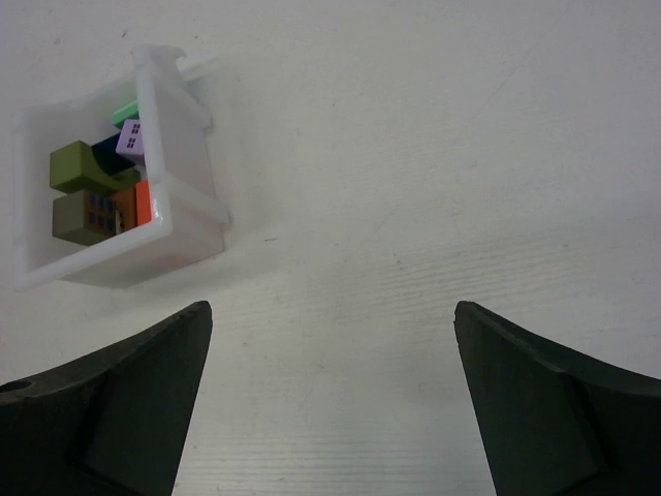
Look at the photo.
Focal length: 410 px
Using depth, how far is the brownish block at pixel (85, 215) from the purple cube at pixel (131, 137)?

About 0.078 meters.

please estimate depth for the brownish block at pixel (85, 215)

About 0.280 meters.

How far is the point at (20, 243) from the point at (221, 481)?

About 0.208 meters.

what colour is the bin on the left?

white, slightly translucent

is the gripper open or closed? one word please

open

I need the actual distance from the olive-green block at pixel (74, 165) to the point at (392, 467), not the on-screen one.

About 0.298 meters.

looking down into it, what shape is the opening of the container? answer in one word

rectangular

